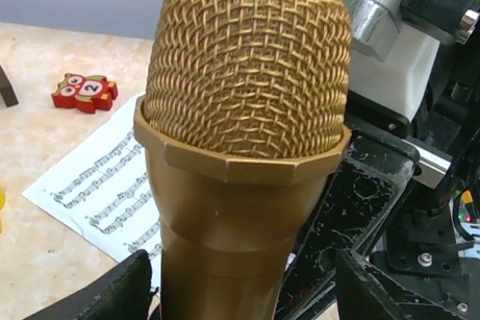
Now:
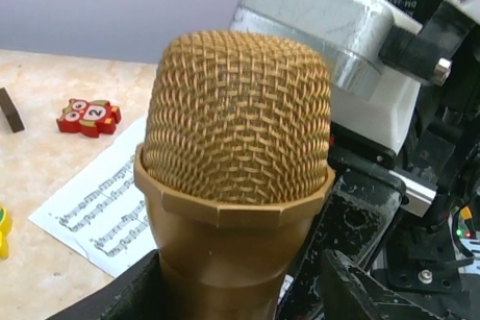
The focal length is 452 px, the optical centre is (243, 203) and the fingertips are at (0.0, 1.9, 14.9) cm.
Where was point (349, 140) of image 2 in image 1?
[360, 106]
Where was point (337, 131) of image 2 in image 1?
[349, 96]
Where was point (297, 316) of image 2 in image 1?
[300, 290]
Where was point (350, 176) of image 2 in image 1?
[361, 143]
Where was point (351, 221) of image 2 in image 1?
[361, 191]
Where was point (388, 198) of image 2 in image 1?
[402, 167]
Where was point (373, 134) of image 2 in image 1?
[386, 100]
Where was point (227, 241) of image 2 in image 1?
[235, 200]
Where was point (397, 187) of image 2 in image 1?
[410, 155]
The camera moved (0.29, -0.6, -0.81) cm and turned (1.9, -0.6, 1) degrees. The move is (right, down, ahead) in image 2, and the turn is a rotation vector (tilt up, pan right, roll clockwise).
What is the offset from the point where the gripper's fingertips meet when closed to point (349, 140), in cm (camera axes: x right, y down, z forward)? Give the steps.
In image 1: (360, 106)
Lens distortion: small
Without the rotation = (360, 106) rotated by (-1.9, 0.6, -1) degrees = (363, 119)
Disparity in y = 119 - 140 = -21 px
Pixels from centre = 119 - 203 = -84 px
Depth = (focal length * move down - pixels from centre * move ahead) / disparity = (452 * (-0.6) - (-84) * (-0.81)) / (-21) = (-271.2 - 68.04) / (-21) = -339.24 / (-21) = 16.2 cm
Right of the camera = (x - centre x) * depth / focal length = (349 - 243) * 16.2 / 452 = 3.8 cm
Down from the camera = (y - centre y) * depth / focal length = (140 - 203) * 16.2 / 452 = -2.3 cm
Offset = (right, down, depth) - fingertips = (3.8, -2.3, 16.2) - (0.0, 1.9, 14.9) = (3.8, -4.2, 1.3) cm
Would the fingertips close on that exact spot? no
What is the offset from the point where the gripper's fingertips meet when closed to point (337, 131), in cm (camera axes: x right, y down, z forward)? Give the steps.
In image 1: (349, 96)
Lens distortion: small
Without the rotation = (349, 96) rotated by (-1.9, 0.6, -1) degrees = (351, 110)
Disparity in y = 110 - 131 = -21 px
Pixels from centre = 110 - 203 = -93 px
Depth = (focal length * move down - pixels from centre * move ahead) / disparity = (452 * (-0.6) - (-93) * (-0.81)) / (-21) = (-271.2 - 75.33) / (-21) = -346.53 / (-21) = 16.5 cm
Right of the camera = (x - centre x) * depth / focal length = (337 - 243) * 16.5 / 452 = 3.4 cm
Down from the camera = (y - centre y) * depth / focal length = (131 - 203) * 16.5 / 452 = -2.6 cm
Offset = (right, down, depth) - fingertips = (3.4, -2.6, 16.5) - (0.0, 1.9, 14.9) = (3.4, -4.5, 1.6) cm
Would the fingertips close on that exact spot? no
